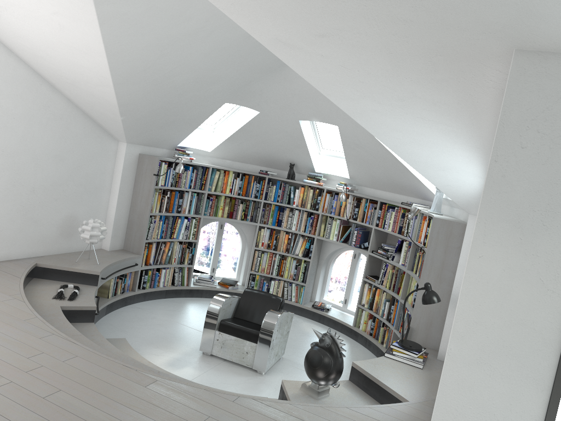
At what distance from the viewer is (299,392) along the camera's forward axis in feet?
13.0

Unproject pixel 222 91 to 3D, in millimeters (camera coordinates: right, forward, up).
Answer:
(-698, 5864, 1263)

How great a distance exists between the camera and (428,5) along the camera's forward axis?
97.3 inches

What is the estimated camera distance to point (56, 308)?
185 inches

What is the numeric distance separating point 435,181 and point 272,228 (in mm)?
3756

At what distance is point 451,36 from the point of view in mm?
2617

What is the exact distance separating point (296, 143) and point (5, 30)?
3956mm

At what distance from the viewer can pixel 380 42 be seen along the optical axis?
2861 mm

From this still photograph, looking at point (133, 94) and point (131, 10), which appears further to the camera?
point (133, 94)

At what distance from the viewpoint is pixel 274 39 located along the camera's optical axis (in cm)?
319

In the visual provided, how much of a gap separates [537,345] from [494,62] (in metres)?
1.52

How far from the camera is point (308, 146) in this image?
7.24 meters

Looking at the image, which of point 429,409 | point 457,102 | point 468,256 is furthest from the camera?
point 429,409

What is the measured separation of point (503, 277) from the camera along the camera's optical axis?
255 cm

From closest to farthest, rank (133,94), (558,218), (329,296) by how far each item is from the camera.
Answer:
1. (558,218)
2. (133,94)
3. (329,296)

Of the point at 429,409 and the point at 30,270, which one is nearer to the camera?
the point at 429,409

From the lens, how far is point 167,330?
19.8ft

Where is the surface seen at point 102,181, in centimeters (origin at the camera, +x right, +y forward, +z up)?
(-234, 636, 19)

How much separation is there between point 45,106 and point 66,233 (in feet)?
5.22

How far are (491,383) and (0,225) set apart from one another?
16.1ft

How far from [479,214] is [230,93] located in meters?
4.04

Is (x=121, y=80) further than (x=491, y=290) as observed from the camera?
Yes

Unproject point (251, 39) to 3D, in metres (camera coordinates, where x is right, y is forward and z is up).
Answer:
(-0.29, 4.87, 1.57)
